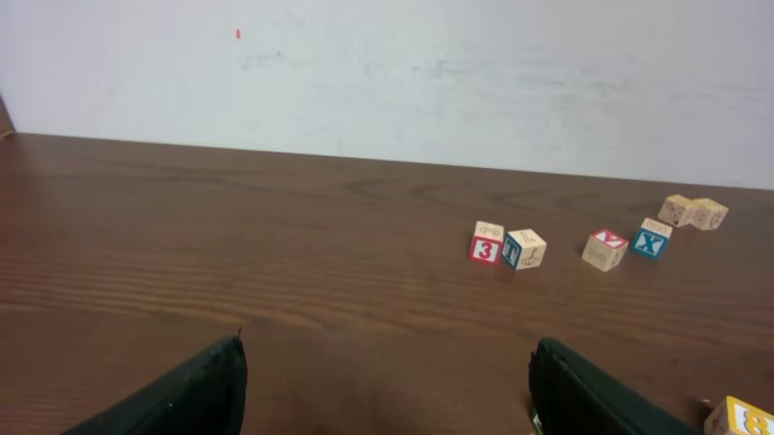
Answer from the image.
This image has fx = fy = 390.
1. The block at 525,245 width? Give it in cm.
4.0
